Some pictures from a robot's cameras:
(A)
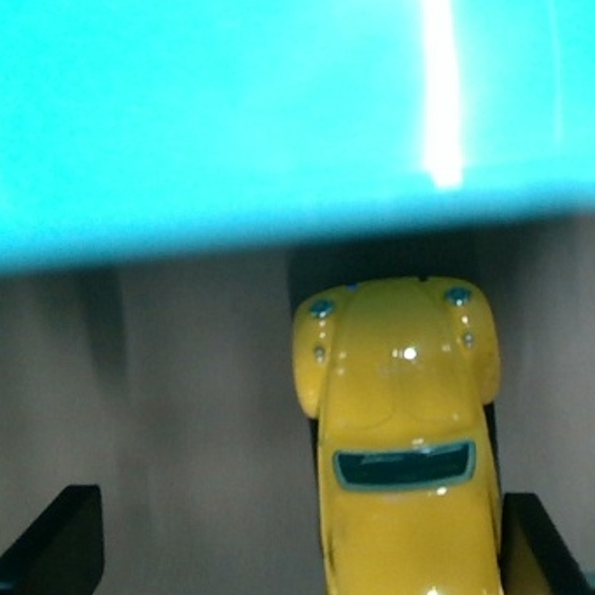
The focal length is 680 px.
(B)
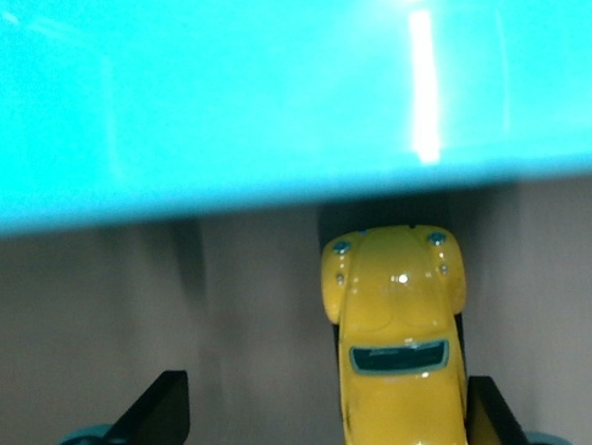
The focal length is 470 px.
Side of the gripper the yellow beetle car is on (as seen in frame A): right
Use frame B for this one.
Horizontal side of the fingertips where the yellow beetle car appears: right
